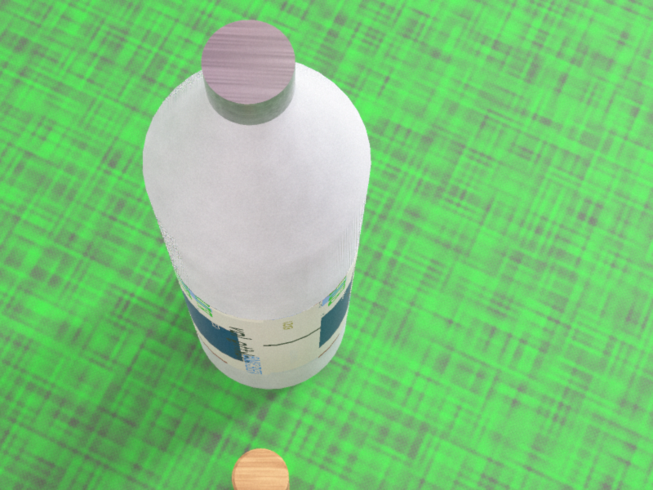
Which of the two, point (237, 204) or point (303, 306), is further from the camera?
point (303, 306)

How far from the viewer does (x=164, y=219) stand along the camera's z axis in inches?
16.44

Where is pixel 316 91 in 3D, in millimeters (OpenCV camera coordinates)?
(-4, -55, 398)

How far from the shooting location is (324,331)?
0.554 m

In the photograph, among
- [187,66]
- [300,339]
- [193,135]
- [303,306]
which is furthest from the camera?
[187,66]

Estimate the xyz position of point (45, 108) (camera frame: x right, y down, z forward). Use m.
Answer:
(-0.174, -0.085, 0.687)

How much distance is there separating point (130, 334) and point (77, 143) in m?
0.126

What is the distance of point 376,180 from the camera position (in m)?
0.678

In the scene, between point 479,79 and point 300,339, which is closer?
point 300,339

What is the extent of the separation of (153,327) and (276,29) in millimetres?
321

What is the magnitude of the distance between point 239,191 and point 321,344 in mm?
199

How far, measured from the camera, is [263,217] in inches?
15.66

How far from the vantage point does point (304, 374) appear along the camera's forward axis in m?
0.619

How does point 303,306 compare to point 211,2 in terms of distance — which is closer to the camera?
point 303,306

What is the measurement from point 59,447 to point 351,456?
16.3 centimetres

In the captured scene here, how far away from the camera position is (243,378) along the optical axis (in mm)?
619

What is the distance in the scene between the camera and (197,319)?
0.550 meters

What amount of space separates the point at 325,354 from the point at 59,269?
0.557ft

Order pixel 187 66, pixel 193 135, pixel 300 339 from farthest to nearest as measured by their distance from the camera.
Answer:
pixel 187 66 → pixel 300 339 → pixel 193 135

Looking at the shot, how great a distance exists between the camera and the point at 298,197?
397mm

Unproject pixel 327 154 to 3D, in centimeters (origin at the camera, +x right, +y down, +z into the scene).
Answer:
(0.0, -3.2, 39.8)

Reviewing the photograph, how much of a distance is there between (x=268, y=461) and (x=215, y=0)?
0.318 metres

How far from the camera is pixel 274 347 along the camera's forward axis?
21.19 inches
